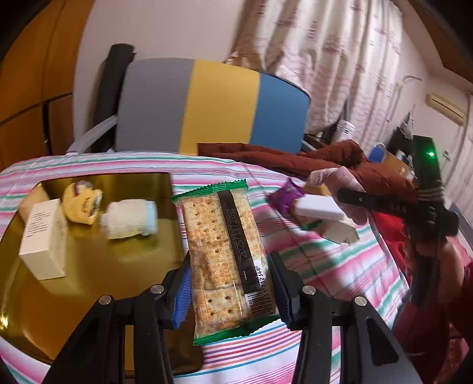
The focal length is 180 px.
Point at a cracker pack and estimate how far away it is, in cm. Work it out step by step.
Location: (226, 257)
Edge pixels: (191, 267), (265, 253)
Size in the image = √((265 - 191)² + (267 - 253)²) = 75 px
True size ≈ 4.5 cm
Distance = focal length · true size / size in the image = 180 · 4.5 / 75 = 10.8 cm
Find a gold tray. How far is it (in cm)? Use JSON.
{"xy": [88, 274], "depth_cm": 16.1}
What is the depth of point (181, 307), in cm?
7.6
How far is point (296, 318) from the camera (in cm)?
6.5
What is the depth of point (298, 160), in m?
0.499
